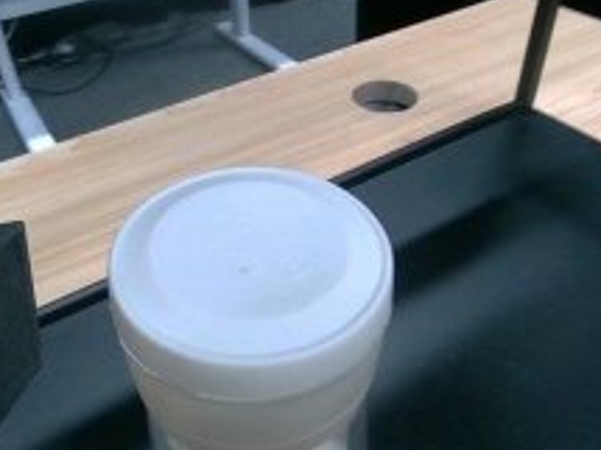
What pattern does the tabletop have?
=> Light wood grain
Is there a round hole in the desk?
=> Yes, there is
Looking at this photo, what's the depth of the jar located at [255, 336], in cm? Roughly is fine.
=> Depth: 10 cm.
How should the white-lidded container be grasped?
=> Grip around its sides, keeping it upright
